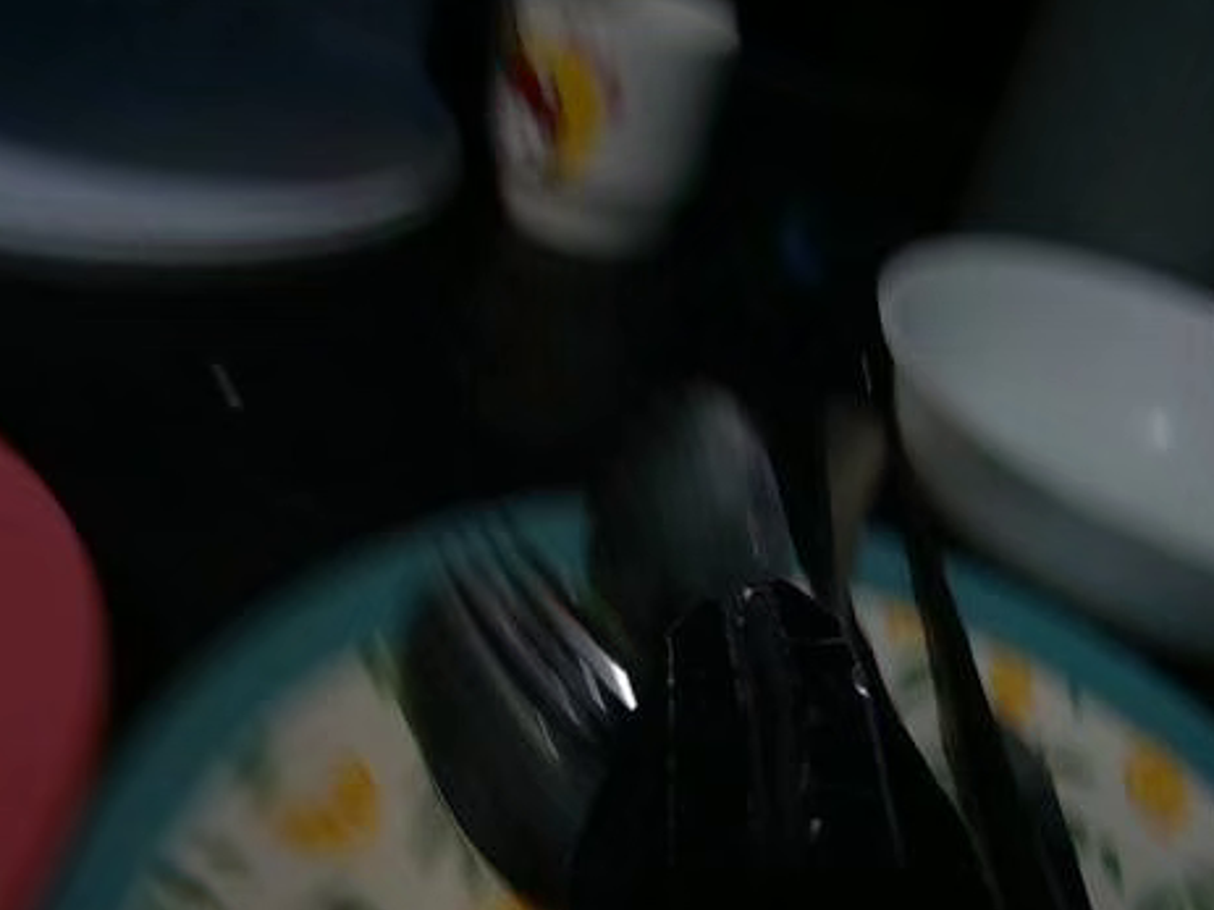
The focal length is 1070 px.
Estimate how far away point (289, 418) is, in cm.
26.7
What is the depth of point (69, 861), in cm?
14.2
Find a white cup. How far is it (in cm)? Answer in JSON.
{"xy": [620, 45], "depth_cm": 34.1}
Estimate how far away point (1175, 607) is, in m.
0.230
